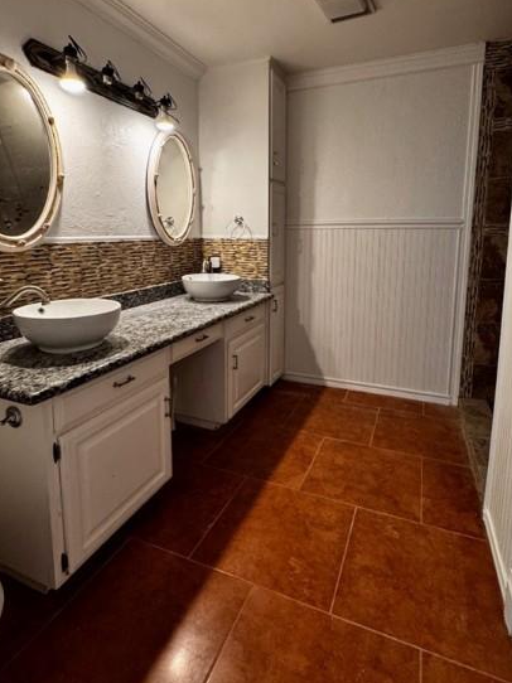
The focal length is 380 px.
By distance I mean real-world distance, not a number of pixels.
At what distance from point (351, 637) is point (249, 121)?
2755 mm

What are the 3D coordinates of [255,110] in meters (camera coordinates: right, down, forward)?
(-0.01, -1.64, 2.47)

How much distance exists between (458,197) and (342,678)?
2.58m

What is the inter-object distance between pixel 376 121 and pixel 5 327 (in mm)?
2614

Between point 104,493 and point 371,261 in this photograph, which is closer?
point 104,493

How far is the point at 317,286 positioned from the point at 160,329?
5.27 feet

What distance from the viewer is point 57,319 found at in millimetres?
1327

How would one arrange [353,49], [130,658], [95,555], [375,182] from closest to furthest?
1. [130,658]
2. [95,555]
3. [353,49]
4. [375,182]

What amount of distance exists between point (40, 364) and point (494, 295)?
271 cm

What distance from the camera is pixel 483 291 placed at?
2614mm

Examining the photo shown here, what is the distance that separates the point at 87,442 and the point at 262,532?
858 millimetres

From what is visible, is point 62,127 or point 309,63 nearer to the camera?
point 62,127

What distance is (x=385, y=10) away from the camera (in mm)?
1822

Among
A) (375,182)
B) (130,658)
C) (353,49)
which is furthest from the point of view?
(375,182)

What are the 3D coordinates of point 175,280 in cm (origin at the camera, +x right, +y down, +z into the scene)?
(-56, -46, 264)

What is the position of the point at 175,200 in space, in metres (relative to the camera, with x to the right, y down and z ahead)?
(-0.56, -1.00, 2.53)

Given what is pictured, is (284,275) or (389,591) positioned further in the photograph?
(284,275)

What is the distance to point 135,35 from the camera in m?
1.96

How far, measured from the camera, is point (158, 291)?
8.04 feet

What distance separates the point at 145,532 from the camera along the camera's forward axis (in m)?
1.78

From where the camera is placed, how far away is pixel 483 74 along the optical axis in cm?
225

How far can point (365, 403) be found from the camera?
2936 mm

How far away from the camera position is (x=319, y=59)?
2396 millimetres
